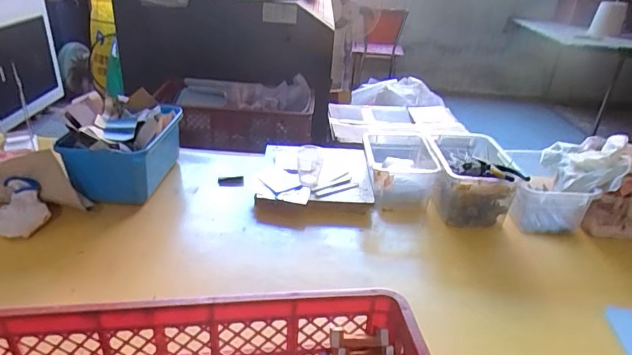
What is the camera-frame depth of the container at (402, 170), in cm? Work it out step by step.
Edge pixels: (367, 168), (441, 168)
True span across the line of sight: about 19.8 cm
Span in pixels = 441 - 367 = 74 px
Focal length: about 440 px
Depth = focal length * true span / span in pixels = 440 * 19.8 / 74 = 117.7 cm
